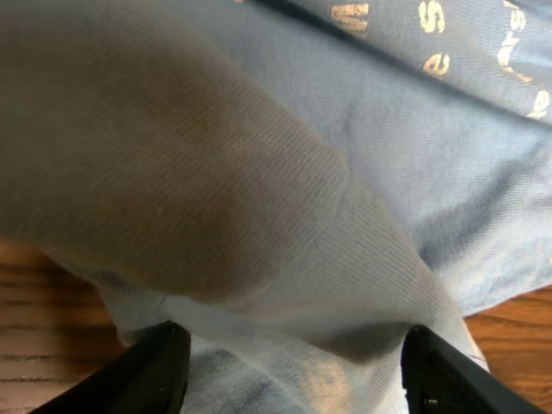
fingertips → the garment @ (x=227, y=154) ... 5 cm
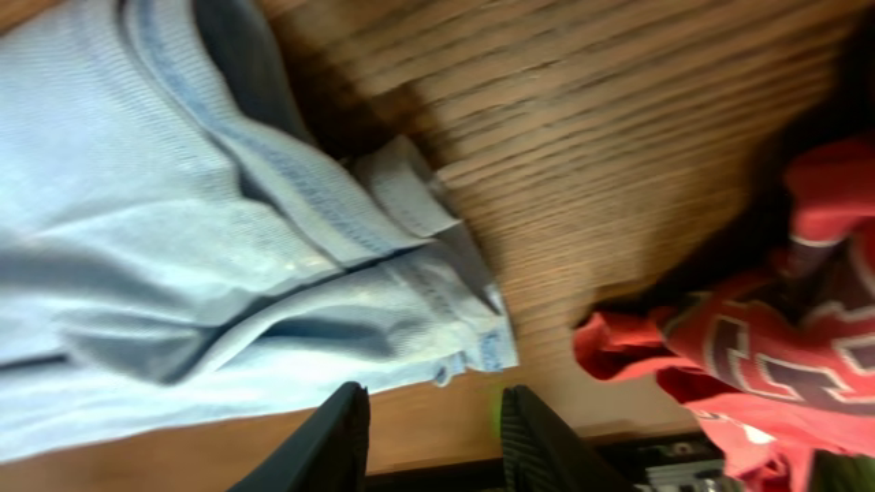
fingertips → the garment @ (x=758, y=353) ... 9 cm
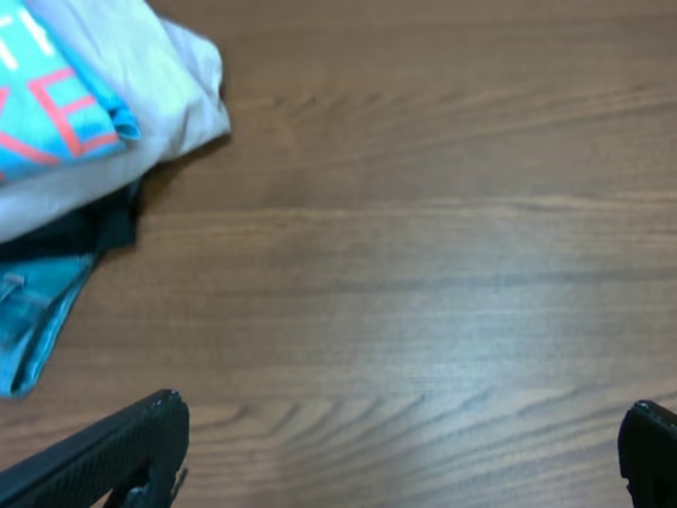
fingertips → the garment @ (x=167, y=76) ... 38 cm
